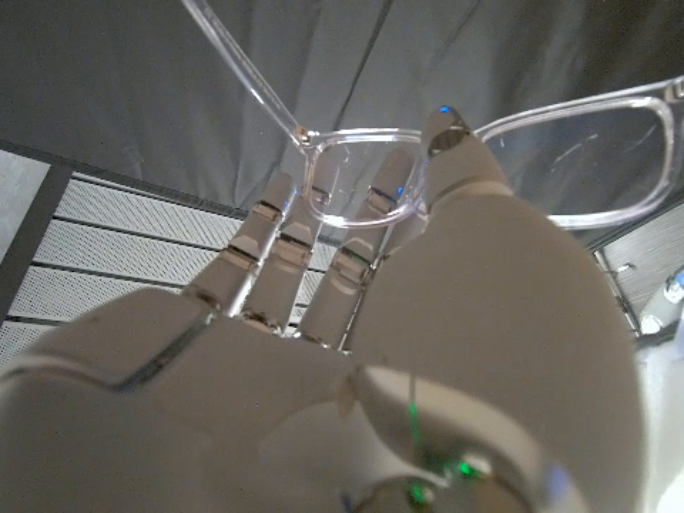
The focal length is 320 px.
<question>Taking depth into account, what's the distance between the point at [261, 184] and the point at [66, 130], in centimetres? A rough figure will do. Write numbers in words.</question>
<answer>Thirty-eight centimetres.</answer>
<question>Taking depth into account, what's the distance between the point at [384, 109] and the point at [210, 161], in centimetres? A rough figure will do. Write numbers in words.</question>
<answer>Thirty-seven centimetres.</answer>
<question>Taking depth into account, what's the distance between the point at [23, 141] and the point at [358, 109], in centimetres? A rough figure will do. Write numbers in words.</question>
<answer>Sixty-nine centimetres.</answer>
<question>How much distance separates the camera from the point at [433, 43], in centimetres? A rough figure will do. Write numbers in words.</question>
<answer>Forty-nine centimetres.</answer>
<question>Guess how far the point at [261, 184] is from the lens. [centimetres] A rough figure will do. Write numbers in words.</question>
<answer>Seventy-two centimetres.</answer>
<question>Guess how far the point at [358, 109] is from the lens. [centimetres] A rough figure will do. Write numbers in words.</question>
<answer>Fifty-seven centimetres.</answer>
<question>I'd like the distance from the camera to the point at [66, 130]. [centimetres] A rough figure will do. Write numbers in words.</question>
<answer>Sixty-two centimetres.</answer>
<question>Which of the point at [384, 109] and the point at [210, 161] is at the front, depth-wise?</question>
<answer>The point at [384, 109].</answer>
